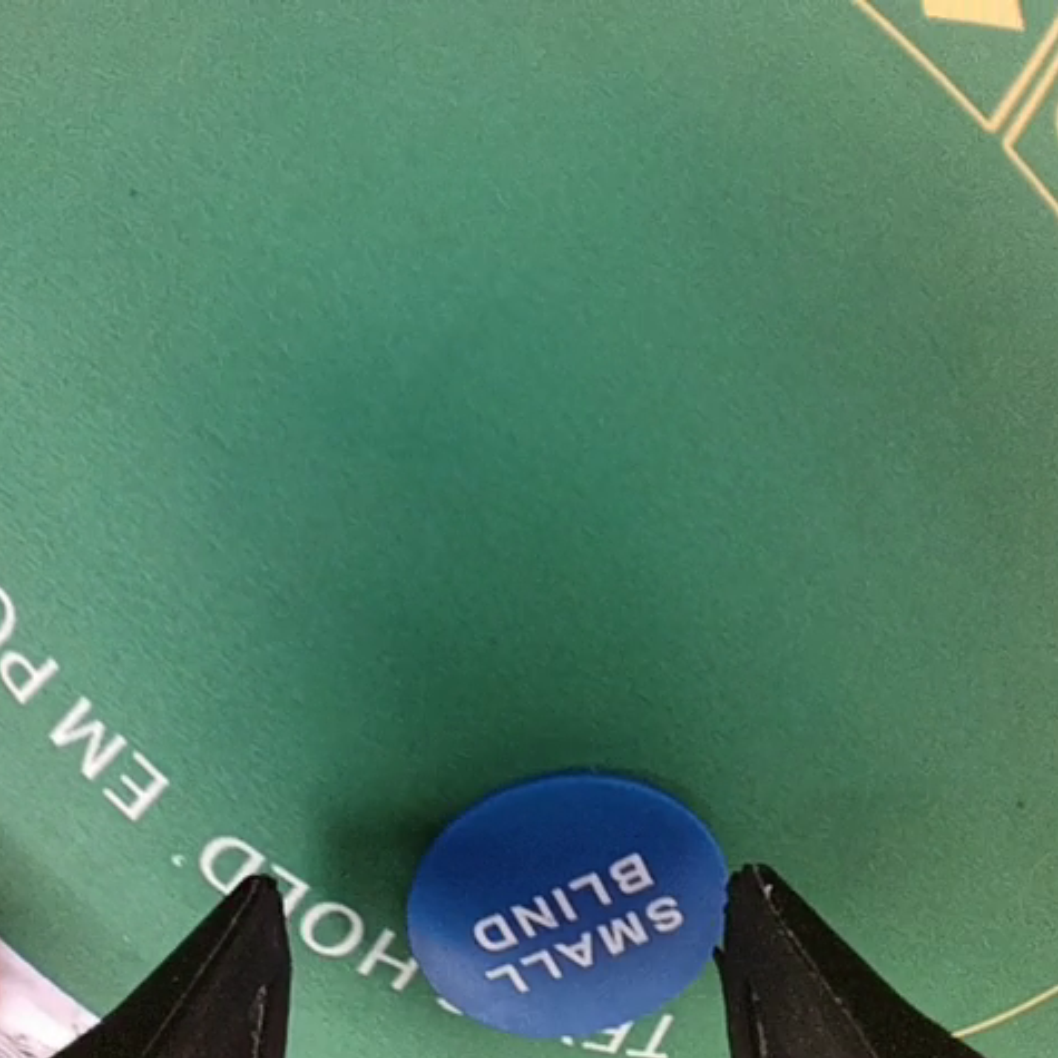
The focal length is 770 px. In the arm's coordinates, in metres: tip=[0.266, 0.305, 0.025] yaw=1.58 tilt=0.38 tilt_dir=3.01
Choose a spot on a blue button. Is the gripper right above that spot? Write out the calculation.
Blue button: at (566, 903)
Where the gripper would land: (505, 888)
Gap right in the image ≈ 0.009 m
Gap up in the image ≈ -0.003 m
Image right, in the arm's axes = (cos(yaw), sin(yaw)) = (cos(1.58), sin(1.58)) = (-0.009, 1.000)
Image up, in the arm's axes = (-sin(yaw), cos(yaw)) = (-1.000, -0.009)
Move = gap right × image right + gap up × image up = 0.009 × (-0.009, 1.000) + (-0.003) × (-1.000, -0.009) = (0.003, 0.009) m
New position = tip + move = (0.266, 0.305) + (0.003, 0.009) = (0.269, 0.314) m
Distance to move = √(0.003² + 0.009²) = 0.009 m
Lined up (within 0.02 m)? 0.009 < 0.02, so yes
